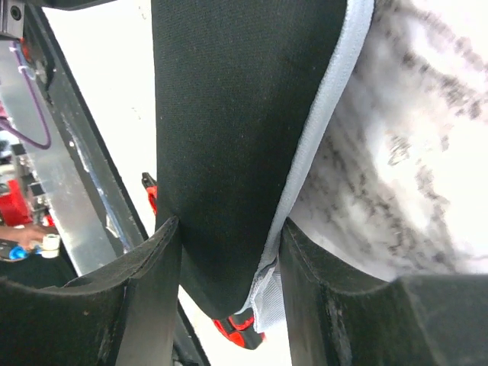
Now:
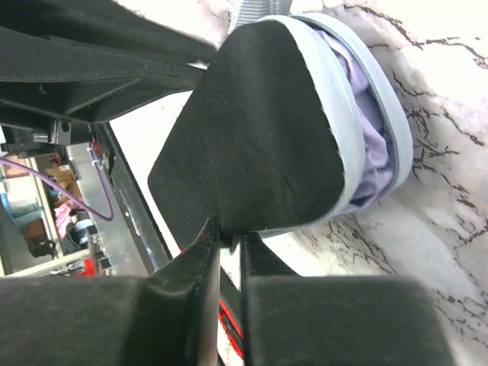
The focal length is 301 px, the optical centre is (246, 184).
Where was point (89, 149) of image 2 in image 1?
[14, 49]
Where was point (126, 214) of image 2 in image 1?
[71, 144]
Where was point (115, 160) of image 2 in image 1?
[55, 73]
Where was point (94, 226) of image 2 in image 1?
[21, 145]
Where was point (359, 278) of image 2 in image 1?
on the gripper
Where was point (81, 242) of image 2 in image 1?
[2, 156]
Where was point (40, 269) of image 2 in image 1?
out of view
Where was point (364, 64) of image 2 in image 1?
out of view
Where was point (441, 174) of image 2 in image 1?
out of view
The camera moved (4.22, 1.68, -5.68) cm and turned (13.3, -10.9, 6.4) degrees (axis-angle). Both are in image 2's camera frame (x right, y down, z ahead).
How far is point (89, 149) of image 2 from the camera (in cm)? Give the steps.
Same point in image 1: (14, 49)
Lens distortion: small
With the camera's turn undone = (14, 49) rotated by (-13.3, 10.9, -6.4) degrees = (97, 155)
Shift in x = 97 - 89 = 8 px, too small to triangulate
Estimated depth ~ 62.8 cm
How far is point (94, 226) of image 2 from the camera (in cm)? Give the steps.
Same point in image 1: (21, 145)
Lens distortion: small
With the camera's turn undone = (21, 145) rotated by (-13.3, 10.9, -6.4) degrees = (100, 235)
Shift in y = 235 - 226 = 9 px, too small to triangulate
Estimated depth ~ 91.9 cm
